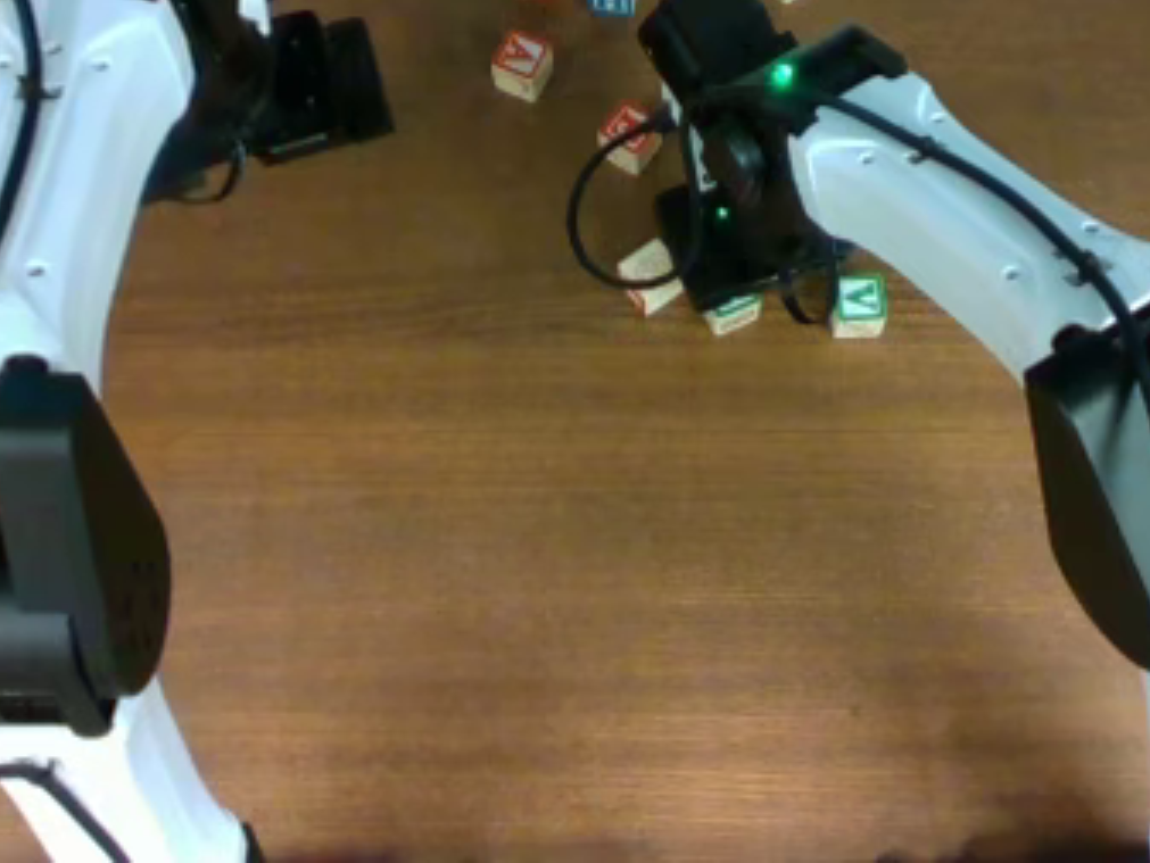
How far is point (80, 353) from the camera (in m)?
0.50
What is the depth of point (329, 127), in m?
0.77
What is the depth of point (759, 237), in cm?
79.0
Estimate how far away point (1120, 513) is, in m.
0.51
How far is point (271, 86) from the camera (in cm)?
74.7
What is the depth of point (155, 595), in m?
0.53
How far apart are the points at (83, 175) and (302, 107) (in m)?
0.25
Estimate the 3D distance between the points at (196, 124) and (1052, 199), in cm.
39.5
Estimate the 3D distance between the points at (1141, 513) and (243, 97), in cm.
43.9
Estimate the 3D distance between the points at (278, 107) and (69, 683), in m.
0.34
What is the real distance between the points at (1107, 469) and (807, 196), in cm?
20.8
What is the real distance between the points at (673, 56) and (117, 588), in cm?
38.5
